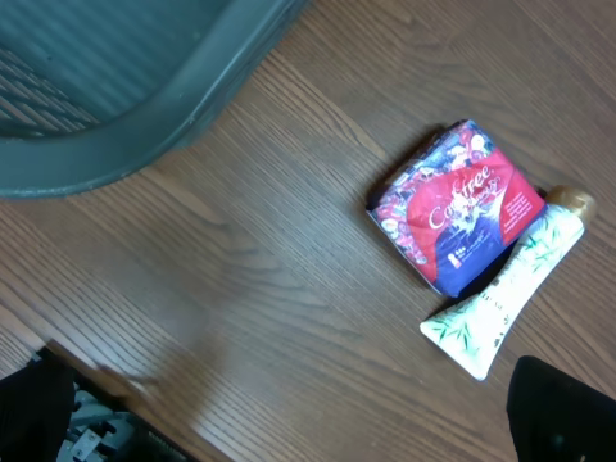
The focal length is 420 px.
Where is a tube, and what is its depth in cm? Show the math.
Location: (469, 329)
Endpoints: (449, 354), (587, 193)
Size in the image = √((587 − 449)² + (354 − 193)²) = 212 px
True size ≈ 21.7 cm
Depth = focal length × true size ÷ size in the image = 420 × 21.7 ÷ 212 = 43.0 cm
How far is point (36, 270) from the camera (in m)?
0.394
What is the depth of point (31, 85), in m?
0.335
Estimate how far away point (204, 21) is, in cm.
40.1
